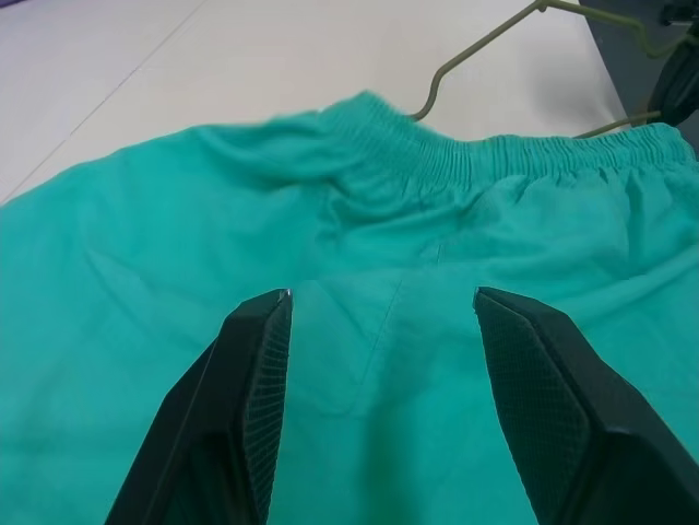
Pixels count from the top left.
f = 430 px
* **the shorts near (438, 208) distance from viewpoint:** 21.2 cm
* **lens-to-surface at (82, 310) distance:** 19.0 cm
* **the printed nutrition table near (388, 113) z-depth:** Not found
